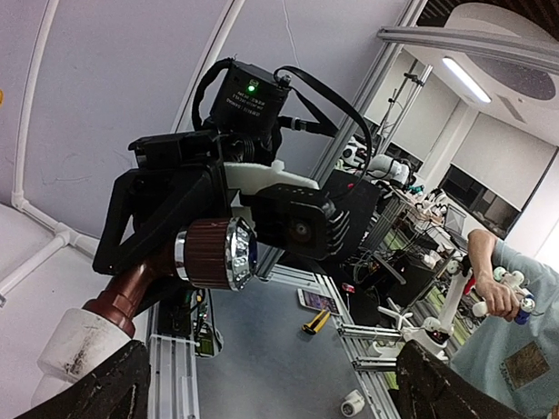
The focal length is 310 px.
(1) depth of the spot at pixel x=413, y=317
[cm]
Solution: 264.3
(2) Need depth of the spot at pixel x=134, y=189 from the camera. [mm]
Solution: 176
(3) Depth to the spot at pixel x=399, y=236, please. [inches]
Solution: 133.9
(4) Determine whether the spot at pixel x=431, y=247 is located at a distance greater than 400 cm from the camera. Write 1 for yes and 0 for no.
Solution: 0
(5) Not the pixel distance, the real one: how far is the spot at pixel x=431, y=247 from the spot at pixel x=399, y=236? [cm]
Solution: 40.0
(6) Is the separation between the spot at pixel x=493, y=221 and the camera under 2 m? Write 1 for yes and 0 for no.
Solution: 0
